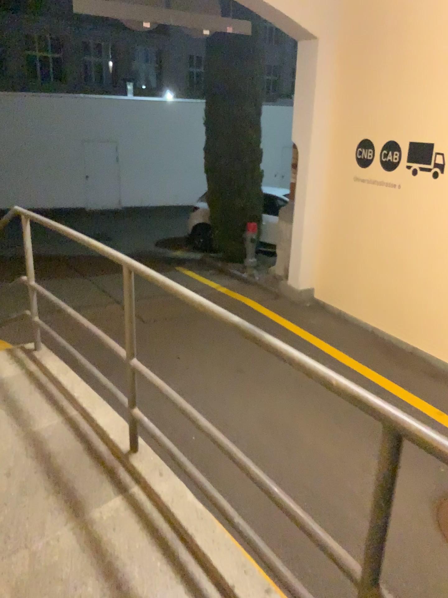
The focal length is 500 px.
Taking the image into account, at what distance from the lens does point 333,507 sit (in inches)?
127

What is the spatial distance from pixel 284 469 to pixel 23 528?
2149mm

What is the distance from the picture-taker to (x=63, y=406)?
8.81 ft

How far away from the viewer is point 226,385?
187 inches

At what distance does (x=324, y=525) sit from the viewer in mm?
3041

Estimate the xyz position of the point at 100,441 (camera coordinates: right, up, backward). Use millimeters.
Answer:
(-587, -712, -2398)

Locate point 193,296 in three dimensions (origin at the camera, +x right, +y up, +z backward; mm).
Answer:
(-93, -13, -1590)

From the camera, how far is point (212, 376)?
4.92 meters

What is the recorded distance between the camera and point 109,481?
2150 millimetres

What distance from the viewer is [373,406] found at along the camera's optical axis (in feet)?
3.40

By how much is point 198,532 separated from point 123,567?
303 millimetres

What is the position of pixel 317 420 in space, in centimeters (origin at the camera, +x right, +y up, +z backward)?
(79, -107, -418)

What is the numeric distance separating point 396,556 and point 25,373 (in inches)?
98.1

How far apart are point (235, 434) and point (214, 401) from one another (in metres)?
0.53

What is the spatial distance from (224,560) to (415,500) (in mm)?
2227

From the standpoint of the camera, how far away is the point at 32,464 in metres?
2.23

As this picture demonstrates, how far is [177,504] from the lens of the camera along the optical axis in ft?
6.68
